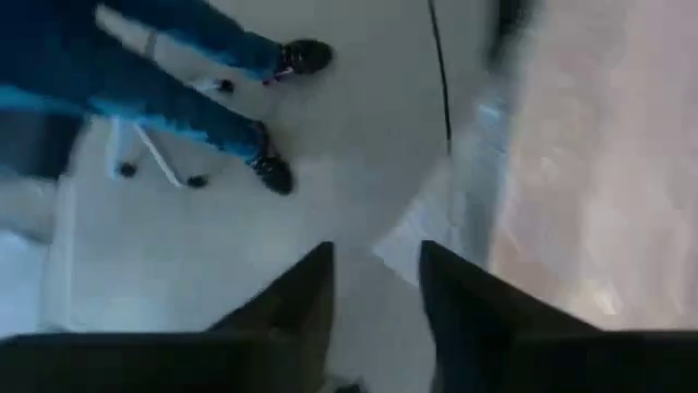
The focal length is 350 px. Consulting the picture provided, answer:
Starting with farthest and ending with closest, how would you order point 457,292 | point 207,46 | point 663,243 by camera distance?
point 207,46
point 663,243
point 457,292

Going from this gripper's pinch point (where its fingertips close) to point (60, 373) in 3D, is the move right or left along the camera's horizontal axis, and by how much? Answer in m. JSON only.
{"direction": "left", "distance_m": 0.039}

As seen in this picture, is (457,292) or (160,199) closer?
(457,292)

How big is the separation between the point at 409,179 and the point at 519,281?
83.3 cm

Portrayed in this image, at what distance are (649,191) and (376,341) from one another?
3.266 feet

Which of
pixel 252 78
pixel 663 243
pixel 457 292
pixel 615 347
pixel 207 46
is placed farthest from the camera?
pixel 252 78

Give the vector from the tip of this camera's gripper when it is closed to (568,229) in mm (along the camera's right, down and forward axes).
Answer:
(128, 1, 111)

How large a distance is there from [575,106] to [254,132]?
998mm

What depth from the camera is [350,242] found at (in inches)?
44.17

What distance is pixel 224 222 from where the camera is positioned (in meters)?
1.305

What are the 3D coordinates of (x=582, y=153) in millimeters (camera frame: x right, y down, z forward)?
(145, -28, 217)

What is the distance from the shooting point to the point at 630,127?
20.8 cm

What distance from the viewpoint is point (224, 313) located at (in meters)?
1.314

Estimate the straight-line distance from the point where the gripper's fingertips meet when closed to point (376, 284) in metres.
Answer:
1.015

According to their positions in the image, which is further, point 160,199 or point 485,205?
point 160,199

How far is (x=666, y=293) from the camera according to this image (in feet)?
0.664

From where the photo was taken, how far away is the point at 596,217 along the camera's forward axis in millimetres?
215

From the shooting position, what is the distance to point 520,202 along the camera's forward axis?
0.231m

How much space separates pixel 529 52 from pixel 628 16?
0.054m

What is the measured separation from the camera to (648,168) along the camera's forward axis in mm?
205

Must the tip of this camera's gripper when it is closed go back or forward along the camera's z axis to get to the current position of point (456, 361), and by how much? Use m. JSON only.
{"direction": "back", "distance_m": 0.029}

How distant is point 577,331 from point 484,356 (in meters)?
0.017

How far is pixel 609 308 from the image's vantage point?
21.3cm

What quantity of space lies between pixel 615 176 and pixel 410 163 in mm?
847

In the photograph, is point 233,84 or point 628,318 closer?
point 628,318

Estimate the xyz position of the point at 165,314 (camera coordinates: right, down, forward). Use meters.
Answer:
(-0.748, 0.475, 1.437)

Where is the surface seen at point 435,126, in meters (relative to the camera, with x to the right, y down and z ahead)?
(0.255, -0.211, 1.032)
